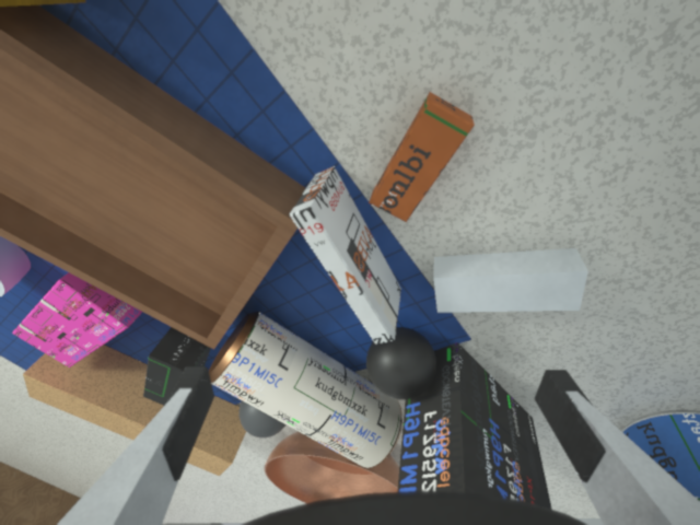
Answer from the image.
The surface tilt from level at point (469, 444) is 90°.
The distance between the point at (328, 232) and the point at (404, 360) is 9.3 centimeters.
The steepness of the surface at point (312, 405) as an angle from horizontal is 43°.
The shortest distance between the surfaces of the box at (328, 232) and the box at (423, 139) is 1.1 centimeters.
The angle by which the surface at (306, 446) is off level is 81°.
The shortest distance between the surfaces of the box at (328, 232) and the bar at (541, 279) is 2.1 centimeters.
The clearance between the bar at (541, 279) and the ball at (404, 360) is 2.4 centimeters.
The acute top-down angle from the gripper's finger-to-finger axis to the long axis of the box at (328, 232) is 61°.
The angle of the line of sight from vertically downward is 40°.
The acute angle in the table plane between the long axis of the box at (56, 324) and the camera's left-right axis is 39°.
